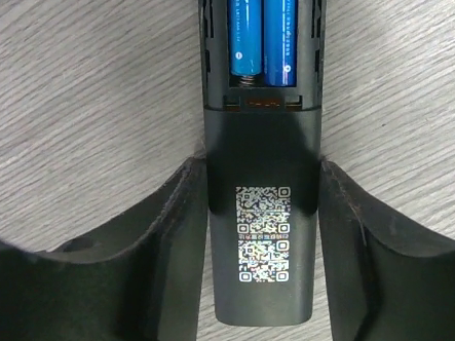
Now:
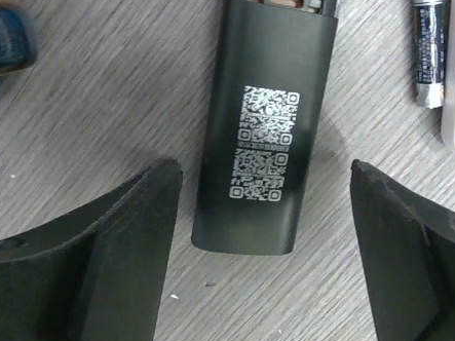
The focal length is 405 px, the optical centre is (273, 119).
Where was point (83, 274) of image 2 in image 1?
on the gripper
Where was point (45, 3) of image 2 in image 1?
out of view
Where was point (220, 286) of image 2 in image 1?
hidden
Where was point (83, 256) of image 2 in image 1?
on the gripper
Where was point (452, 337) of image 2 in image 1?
on the gripper
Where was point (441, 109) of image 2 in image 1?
out of view
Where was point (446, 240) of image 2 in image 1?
on the gripper
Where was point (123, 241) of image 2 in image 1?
on the gripper
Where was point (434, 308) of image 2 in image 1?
on the gripper
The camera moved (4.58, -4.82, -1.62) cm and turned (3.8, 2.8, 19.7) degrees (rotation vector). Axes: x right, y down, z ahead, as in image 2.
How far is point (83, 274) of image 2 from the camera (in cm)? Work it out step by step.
Match in image 1: it moves with the camera, so can't triangulate
Depth by eye ≈ 7.3 cm
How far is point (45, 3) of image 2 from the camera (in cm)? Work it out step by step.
Match in image 1: out of view, so can't triangulate
Depth by eye ≈ 13.2 cm
